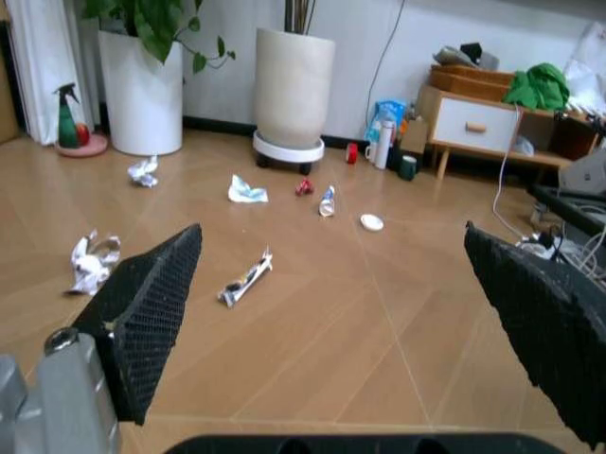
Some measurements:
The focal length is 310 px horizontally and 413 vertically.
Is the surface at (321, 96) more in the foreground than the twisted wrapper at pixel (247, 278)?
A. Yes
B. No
B
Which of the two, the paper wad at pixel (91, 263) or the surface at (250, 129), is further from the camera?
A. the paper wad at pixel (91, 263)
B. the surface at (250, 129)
B
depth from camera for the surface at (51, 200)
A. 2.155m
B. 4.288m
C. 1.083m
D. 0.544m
C
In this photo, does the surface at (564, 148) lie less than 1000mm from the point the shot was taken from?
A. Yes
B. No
B
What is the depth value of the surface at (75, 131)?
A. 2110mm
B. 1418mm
B
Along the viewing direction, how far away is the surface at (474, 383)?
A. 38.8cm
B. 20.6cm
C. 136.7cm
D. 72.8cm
D
